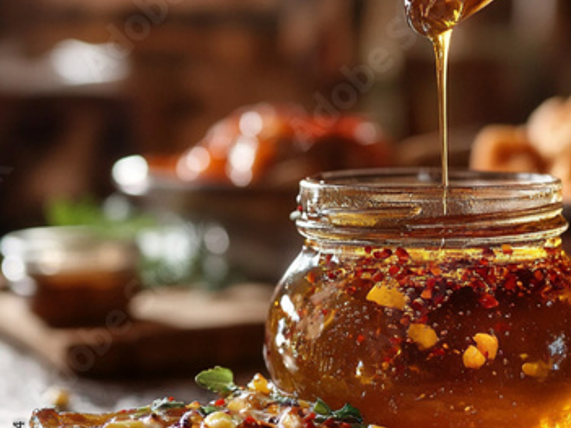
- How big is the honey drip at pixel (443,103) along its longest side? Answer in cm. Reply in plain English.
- 5.0 centimetres.
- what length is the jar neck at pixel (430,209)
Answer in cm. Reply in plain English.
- That's around 7.4 centimetres.
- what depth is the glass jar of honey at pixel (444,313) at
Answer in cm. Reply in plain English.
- Its depth is about 51.8 centimetres.
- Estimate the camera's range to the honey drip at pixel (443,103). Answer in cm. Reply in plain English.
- Maybe 53.8 centimetres.
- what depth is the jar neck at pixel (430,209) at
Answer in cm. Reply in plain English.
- Close to 52.7 centimetres.
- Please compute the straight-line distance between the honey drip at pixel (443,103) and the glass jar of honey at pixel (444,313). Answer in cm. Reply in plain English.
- Best guess: 6.3 centimetres.
